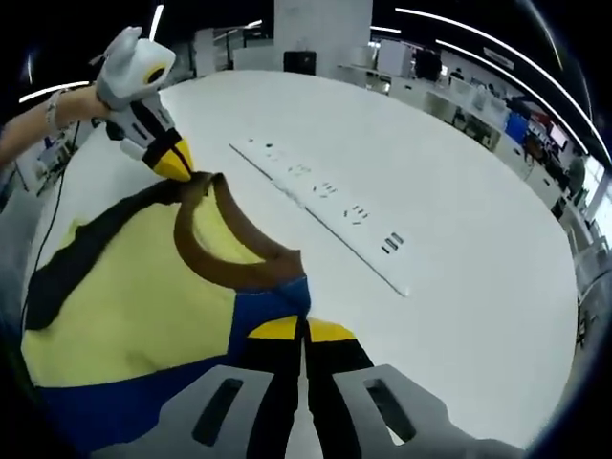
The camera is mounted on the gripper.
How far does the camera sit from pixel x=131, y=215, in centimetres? 16.8 cm.
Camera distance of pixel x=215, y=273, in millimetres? 136 mm.
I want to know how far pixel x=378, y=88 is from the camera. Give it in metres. 2.100 m.
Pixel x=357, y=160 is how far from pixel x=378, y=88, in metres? 2.757 m.
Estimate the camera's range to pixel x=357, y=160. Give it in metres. 0.248 m.
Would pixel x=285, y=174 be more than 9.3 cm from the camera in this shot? Yes.
